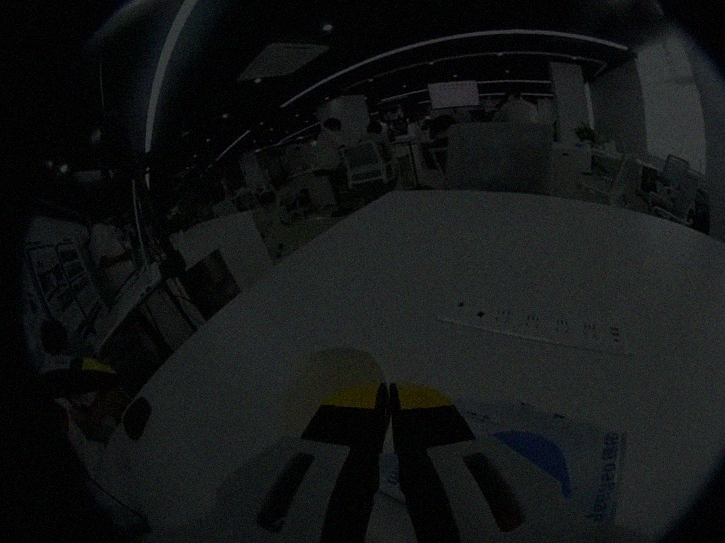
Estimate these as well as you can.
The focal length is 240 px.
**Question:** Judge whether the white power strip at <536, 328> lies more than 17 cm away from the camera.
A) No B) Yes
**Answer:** B

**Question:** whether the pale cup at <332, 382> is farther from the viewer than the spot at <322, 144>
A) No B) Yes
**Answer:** A

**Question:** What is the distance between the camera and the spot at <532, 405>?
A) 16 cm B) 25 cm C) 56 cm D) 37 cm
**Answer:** A

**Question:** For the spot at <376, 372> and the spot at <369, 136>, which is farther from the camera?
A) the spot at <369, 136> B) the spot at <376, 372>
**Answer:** A

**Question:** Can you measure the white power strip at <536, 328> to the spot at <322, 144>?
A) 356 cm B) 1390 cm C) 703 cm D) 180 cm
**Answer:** A

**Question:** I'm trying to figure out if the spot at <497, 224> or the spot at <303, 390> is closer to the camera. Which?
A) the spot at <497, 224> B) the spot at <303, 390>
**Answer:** B

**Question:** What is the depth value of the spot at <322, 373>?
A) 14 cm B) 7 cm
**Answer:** A

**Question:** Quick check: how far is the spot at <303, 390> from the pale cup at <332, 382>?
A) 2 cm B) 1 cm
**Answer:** A

